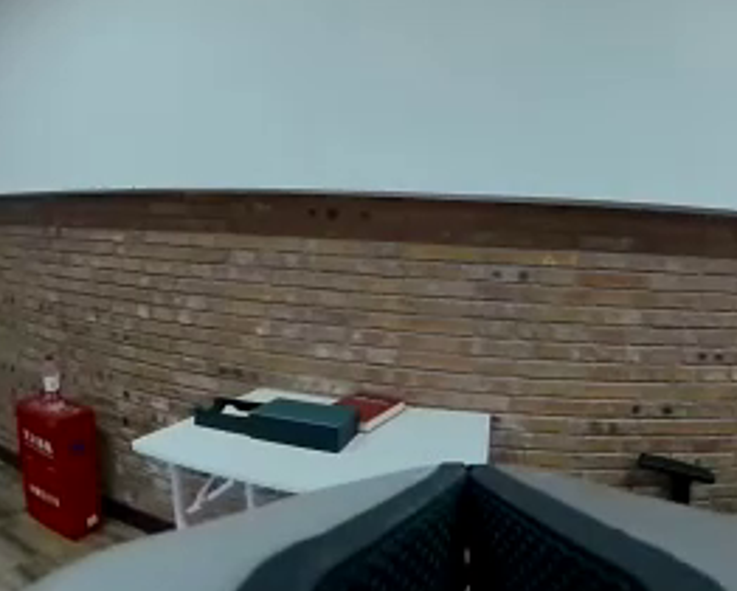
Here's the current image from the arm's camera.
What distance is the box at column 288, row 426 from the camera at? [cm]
About 103.4 cm.
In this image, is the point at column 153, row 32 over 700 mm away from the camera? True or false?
True.
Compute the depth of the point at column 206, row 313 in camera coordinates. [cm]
About 160.1 cm.
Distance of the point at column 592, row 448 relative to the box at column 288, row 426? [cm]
About 92.5 cm.
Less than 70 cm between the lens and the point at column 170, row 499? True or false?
False.
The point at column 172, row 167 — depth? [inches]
About 58.3 in.
